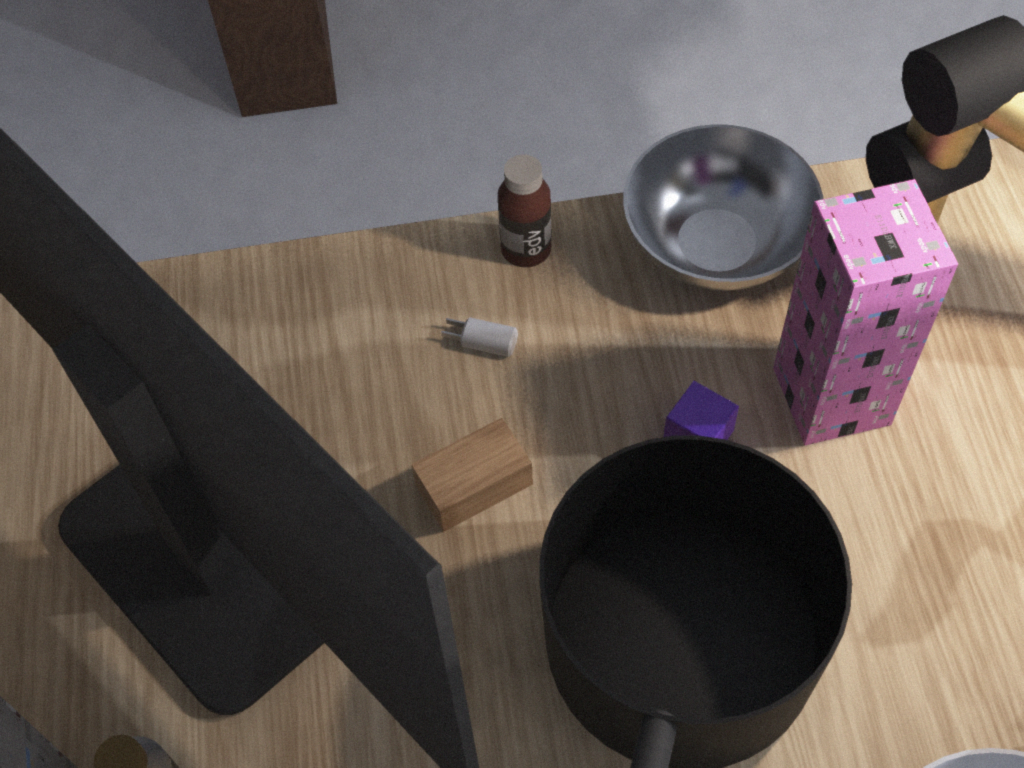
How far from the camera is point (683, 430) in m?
1.032

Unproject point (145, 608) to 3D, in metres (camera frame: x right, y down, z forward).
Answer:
(-0.265, 0.162, 1.000)

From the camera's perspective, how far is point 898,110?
93.59 inches

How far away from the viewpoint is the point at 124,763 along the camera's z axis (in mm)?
847

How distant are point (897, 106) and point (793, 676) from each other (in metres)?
1.641

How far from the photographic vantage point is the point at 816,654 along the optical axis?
3.163 feet

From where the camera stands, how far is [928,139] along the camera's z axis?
948 mm

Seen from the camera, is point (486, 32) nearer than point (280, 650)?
No

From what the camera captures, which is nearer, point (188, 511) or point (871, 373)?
point (188, 511)

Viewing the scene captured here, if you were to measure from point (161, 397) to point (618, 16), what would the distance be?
1906 millimetres

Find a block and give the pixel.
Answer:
[473,474]

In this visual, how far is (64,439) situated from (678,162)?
55.0cm

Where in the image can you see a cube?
[701,414]

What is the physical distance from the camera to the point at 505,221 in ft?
3.656

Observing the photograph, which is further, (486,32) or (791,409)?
(486,32)

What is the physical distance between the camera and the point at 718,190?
1.181 m

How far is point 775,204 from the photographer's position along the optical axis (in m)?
1.162

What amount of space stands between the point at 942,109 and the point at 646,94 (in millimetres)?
1552

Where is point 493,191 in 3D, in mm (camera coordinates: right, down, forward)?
(-31, -322, 2314)
